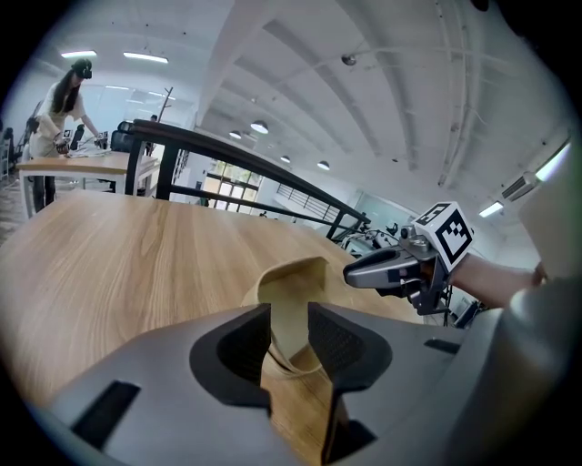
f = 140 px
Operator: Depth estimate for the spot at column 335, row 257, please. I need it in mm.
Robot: 602 mm
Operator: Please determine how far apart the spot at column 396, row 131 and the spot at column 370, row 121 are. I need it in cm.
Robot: 81.4 cm
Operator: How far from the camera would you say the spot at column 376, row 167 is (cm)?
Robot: 461.1 cm
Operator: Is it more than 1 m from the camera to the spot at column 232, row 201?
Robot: no
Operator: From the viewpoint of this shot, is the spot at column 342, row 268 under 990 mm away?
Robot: yes
